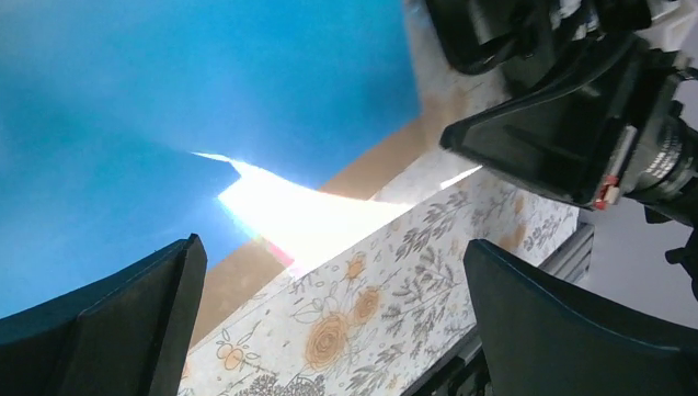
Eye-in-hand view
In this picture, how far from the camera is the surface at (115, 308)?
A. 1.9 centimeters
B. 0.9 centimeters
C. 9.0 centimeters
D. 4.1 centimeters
C.

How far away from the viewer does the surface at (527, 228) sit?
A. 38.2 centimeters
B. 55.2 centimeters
B.

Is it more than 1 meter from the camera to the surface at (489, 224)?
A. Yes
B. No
B.

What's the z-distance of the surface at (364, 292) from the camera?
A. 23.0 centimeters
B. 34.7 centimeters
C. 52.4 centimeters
B.

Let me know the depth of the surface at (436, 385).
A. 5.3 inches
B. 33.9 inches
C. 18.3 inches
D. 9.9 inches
C.

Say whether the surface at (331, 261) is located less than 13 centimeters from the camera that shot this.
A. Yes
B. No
B.

